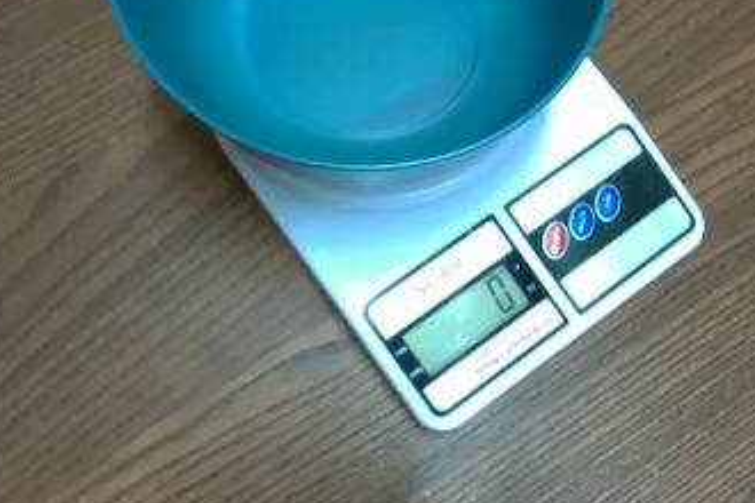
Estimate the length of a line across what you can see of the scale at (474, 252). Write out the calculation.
Physical size ≈ 15.1 cm
Opposite edges: (327, 291), (612, 87)
Apparent size = √((612 - 327)² + (291 - 87)²) = 350 px
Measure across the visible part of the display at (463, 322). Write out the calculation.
Physical size ≈ 5.2 cm
Opposite edges: (415, 358), (516, 283)
Apparent size = √((516 - 415)² + (358 - 283)²) = 126 px
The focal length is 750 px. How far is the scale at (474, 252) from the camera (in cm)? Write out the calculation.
Depth = focal length · physical size / apparent size = 750 · 15.1 / 350 = 32.4 cm
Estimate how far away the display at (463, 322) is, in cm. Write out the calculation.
Depth = focal length · physical size / apparent size = 750 · 5.2 / 126 = 31.0 cm
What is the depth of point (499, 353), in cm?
30.5
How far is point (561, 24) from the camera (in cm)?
27.1
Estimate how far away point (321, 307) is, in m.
0.32
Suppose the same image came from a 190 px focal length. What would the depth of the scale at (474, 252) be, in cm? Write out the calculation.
Depth = focal length · physical size / apparent size = 190 · 15.1 / 350 = 8.2 cm
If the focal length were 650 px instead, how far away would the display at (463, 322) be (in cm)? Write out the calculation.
Depth = focal length · physical size / apparent size = 650 · 5.2 / 126 = 26.8 cm
